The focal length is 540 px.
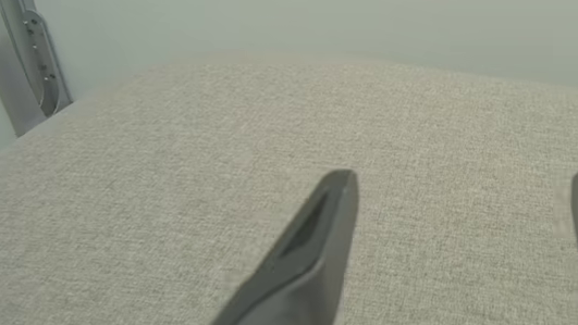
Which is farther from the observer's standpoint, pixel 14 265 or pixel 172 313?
pixel 14 265

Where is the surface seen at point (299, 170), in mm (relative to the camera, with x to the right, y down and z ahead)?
(7, 4, 315)

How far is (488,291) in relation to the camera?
0.730 ft

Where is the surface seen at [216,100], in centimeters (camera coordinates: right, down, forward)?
(-4.8, -4.4, 40.6)

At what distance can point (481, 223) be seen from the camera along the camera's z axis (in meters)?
0.257

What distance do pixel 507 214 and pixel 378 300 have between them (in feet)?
0.281

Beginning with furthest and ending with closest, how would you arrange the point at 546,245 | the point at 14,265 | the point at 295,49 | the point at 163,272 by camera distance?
the point at 295,49, the point at 14,265, the point at 163,272, the point at 546,245

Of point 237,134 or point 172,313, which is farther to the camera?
point 237,134

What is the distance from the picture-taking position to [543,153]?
30.2 cm

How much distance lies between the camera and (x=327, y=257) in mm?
86

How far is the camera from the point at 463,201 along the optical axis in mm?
273

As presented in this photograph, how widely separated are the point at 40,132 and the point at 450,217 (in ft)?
0.970

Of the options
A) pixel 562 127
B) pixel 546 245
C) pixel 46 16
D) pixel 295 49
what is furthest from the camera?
pixel 46 16

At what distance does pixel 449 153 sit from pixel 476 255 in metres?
0.089

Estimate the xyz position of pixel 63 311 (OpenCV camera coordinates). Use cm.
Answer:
(-9.1, 6.3, 25.7)

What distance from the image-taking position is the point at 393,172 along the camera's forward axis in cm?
30.3

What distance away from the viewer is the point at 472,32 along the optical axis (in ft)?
2.266

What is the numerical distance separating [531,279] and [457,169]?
9.1 centimetres

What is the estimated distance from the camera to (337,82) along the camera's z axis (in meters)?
0.421

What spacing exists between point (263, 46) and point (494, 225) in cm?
63.0

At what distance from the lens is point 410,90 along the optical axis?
39.7 centimetres

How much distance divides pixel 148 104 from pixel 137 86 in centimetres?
4.3

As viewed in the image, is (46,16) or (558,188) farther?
(46,16)
